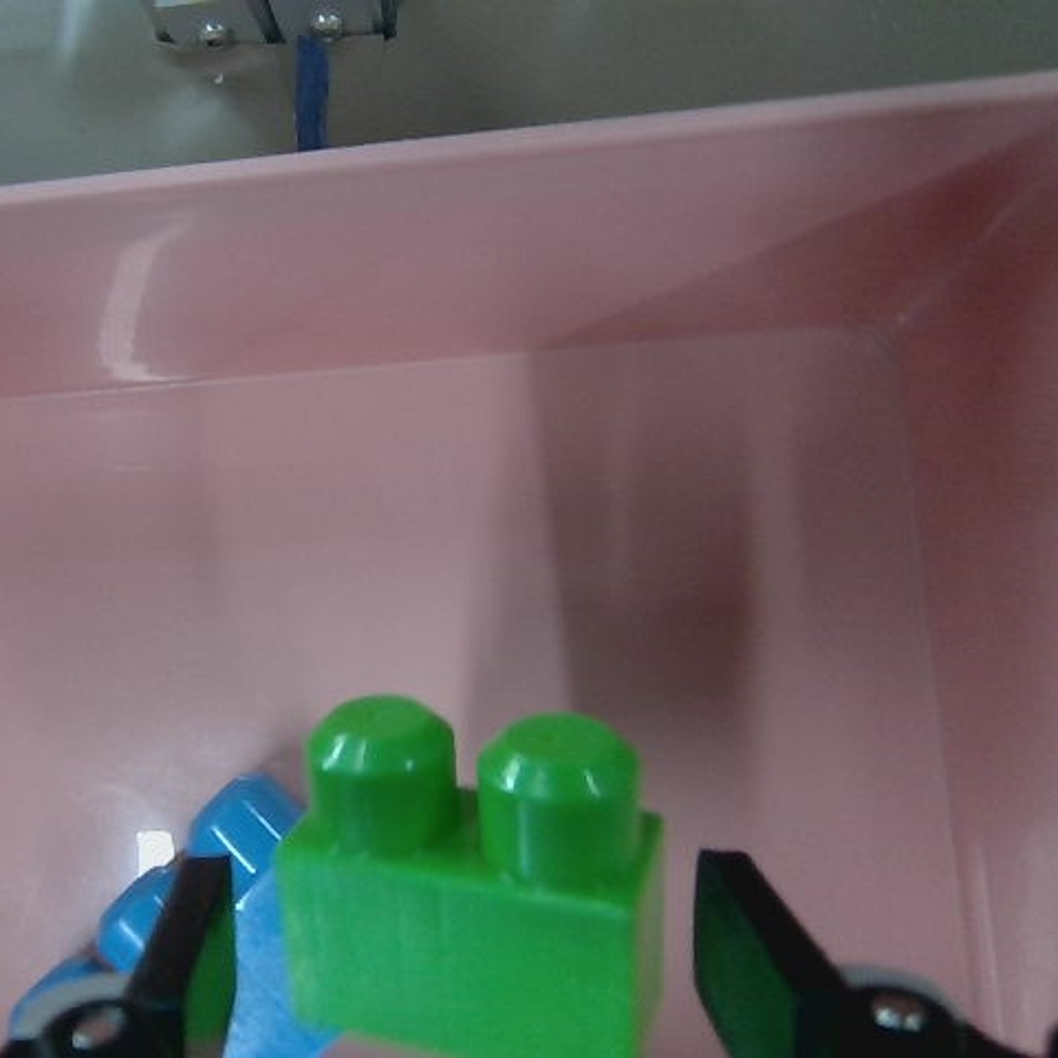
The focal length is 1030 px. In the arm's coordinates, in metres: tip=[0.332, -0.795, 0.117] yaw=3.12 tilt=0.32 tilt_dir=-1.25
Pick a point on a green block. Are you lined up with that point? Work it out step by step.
Green block: at (481, 893)
Where the gripper would land: (461, 898)
Gap right in the picture: about 0.004 m
Gap up in the picture: about 0.003 m
Picture right, in the arm's axes = (cos(yaw), sin(yaw)) = (cos(3.12), sin(3.12)) = (-1.000, 0.022)
Picture up, in the arm's axes = (-sin(yaw), cos(yaw)) = (-0.022, -1.000)
Move = gap right * picture right + gap up * picture up = 0.004 * (-1.000, 0.022) + 0.003 * (-0.022, -1.000) = (-0.004, -0.003) m
Target = tip + move = (0.332, -0.795) + (-0.004, -0.003) = (0.328, -0.798) m
Length of the move = sqrt((-0.004)^2 + (-0.003)^2) = 0.005 m
Lined up (within 0.02 m)? 0.005 < 0.02, so yes
